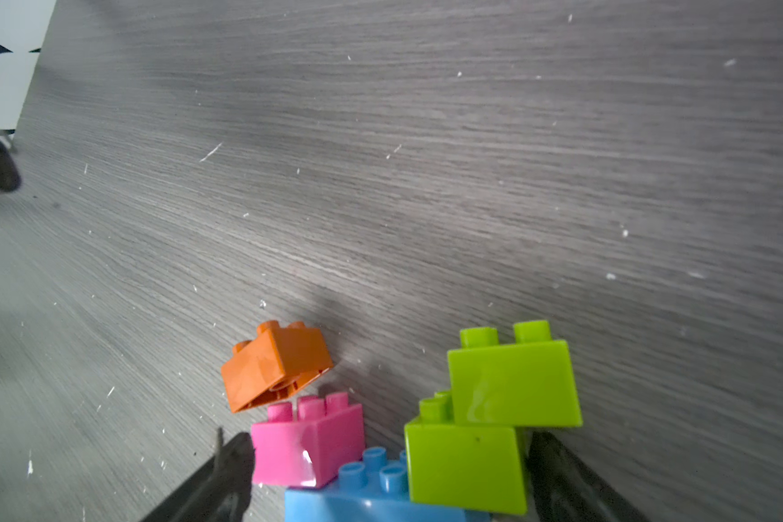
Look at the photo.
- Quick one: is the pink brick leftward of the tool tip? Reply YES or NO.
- YES
